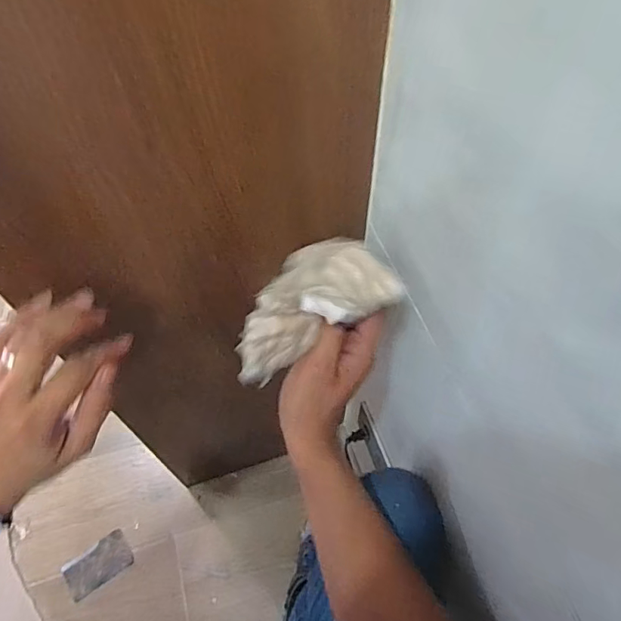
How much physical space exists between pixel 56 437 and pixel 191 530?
67.1 cm

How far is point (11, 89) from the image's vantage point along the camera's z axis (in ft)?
0.917

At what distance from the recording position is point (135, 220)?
1.276 feet

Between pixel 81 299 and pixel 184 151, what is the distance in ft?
0.457

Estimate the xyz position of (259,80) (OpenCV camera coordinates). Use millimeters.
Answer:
(-34, -153, 321)

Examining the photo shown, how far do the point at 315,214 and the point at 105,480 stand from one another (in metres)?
0.804

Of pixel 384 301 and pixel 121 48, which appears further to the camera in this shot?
pixel 384 301

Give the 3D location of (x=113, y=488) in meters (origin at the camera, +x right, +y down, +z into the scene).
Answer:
(-0.396, 0.358, 0.971)

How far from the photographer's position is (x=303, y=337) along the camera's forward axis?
1.443ft

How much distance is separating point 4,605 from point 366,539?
2.564ft

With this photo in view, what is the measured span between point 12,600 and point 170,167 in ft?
2.866

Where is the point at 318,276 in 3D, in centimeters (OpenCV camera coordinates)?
(0.7, -3.0, 42.6)

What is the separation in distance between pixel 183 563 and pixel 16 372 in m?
0.711

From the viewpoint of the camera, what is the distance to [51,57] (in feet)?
0.887

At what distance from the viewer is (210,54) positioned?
0.299 meters

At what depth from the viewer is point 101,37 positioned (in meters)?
0.272

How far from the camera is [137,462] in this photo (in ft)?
3.278

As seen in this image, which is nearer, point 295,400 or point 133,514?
point 295,400

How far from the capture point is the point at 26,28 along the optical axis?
25.6cm

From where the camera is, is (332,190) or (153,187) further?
(332,190)

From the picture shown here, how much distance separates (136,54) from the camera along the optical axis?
0.287 metres

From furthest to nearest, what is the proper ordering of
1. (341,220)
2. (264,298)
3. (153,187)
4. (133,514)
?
(133,514)
(341,220)
(264,298)
(153,187)

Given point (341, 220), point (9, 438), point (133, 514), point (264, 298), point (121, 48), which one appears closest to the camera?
point (121, 48)
